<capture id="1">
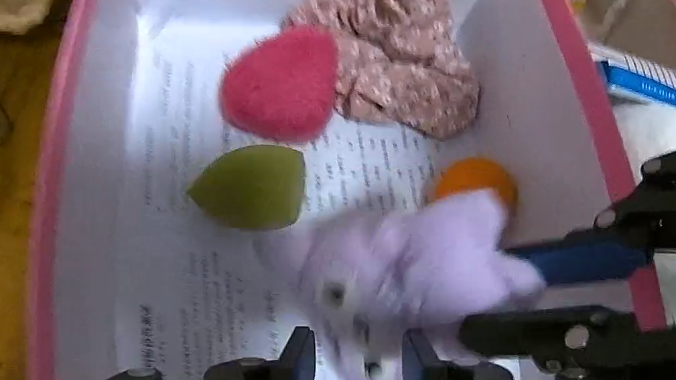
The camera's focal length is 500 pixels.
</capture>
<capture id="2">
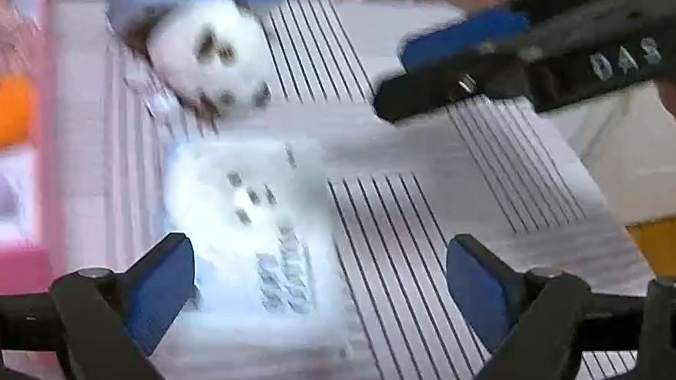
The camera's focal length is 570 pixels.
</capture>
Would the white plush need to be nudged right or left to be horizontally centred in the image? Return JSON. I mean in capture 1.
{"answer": "left"}
